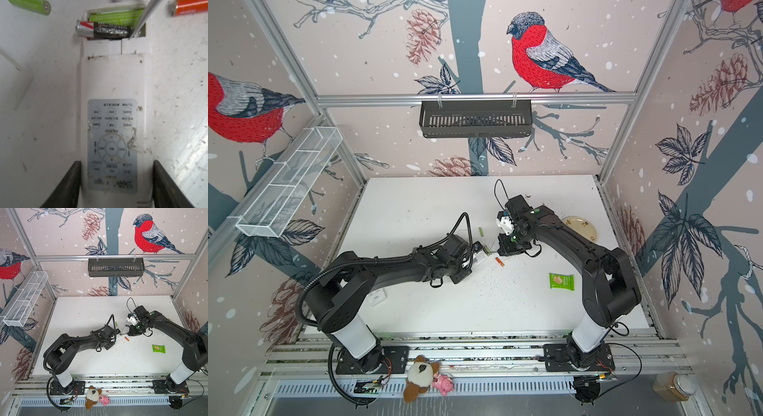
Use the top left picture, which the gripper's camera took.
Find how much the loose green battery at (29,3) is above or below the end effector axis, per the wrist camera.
11.0 cm up
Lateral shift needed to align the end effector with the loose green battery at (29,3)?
7.8 cm to the left
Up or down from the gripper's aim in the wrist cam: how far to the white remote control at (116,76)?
6.2 cm up
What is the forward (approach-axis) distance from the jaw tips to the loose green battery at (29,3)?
7.5 cm
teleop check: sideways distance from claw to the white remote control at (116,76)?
0.1 cm to the right
